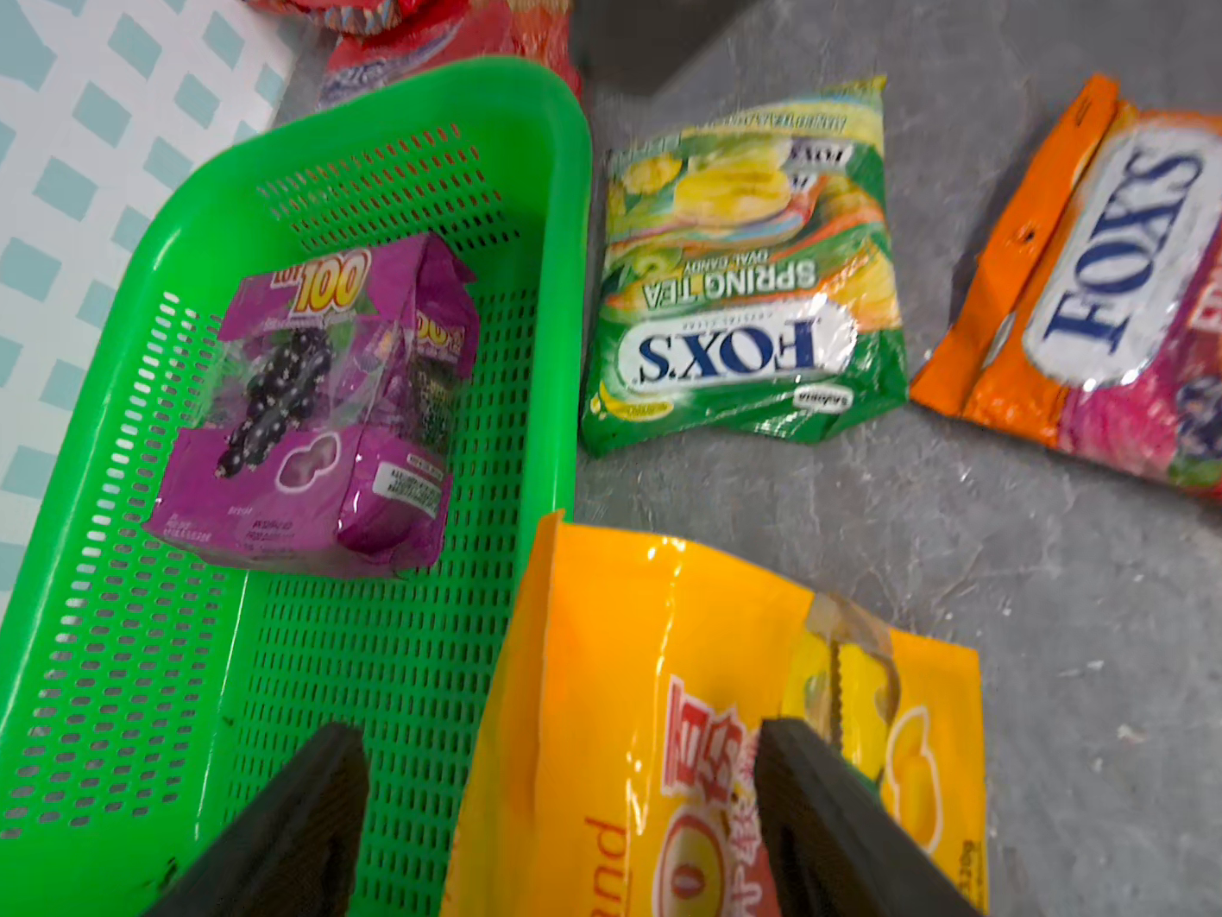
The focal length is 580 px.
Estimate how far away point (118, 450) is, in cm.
29.4
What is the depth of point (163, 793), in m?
0.29
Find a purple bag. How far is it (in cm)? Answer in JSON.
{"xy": [308, 479], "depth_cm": 25.6}
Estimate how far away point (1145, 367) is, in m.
0.19
